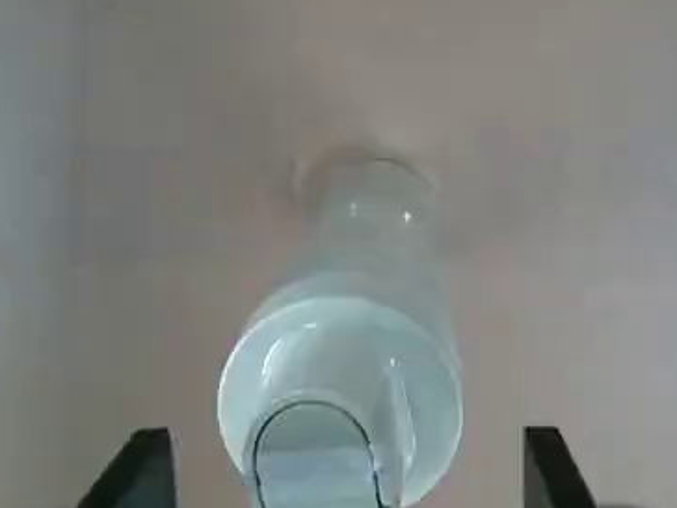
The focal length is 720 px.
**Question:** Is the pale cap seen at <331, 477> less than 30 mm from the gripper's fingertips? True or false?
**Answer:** True.

